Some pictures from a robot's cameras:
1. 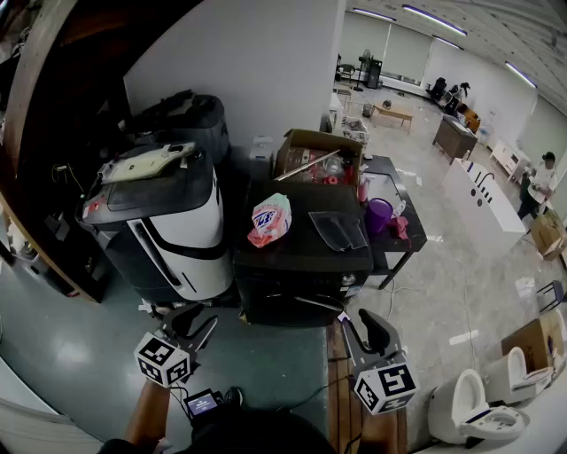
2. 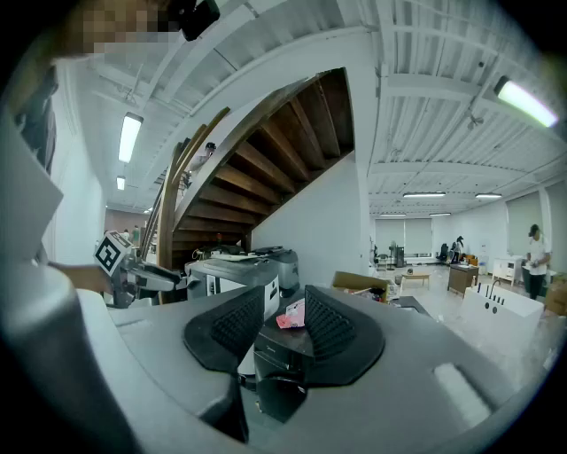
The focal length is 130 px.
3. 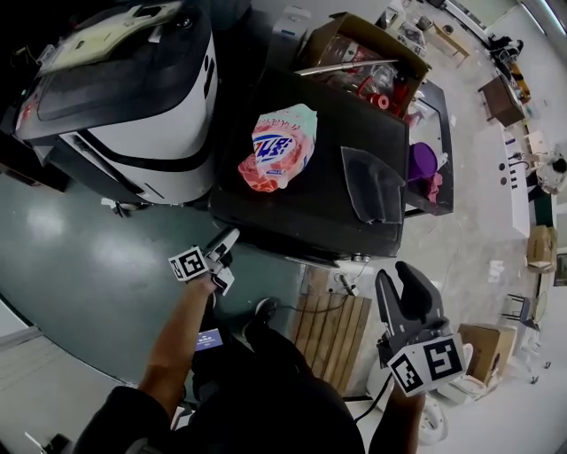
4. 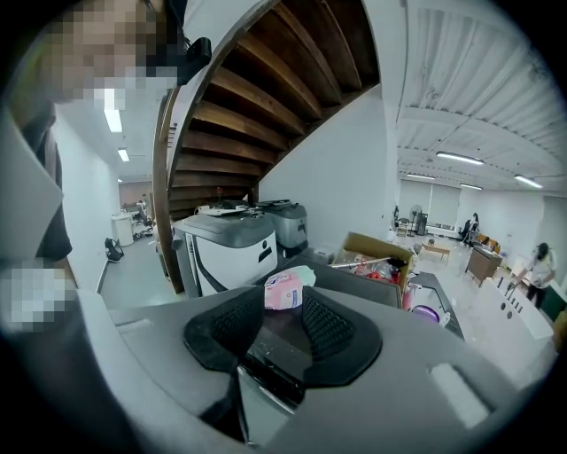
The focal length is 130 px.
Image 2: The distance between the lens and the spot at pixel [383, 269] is 13.3 feet.
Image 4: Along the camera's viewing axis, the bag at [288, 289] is 1.3 feet out.
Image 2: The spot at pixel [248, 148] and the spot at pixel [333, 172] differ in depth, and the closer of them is the spot at pixel [248, 148].
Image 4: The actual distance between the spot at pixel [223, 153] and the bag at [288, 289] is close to 4.4 feet.
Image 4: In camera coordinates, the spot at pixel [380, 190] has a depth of 3.8 feet.
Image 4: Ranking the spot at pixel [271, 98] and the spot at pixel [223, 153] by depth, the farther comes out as the spot at pixel [223, 153].
